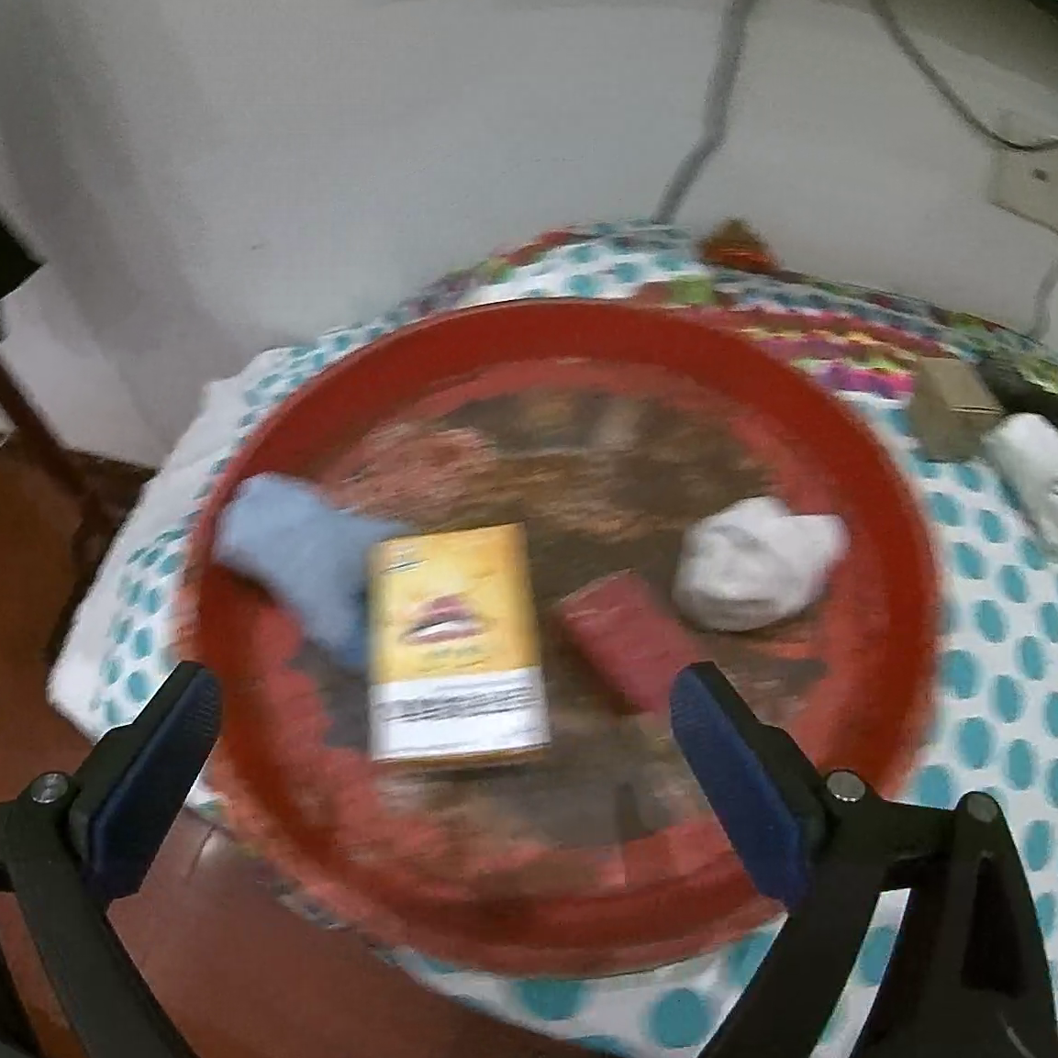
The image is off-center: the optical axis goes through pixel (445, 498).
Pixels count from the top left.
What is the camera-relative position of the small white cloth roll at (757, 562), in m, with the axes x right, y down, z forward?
(0.118, 0.021, 0.191)
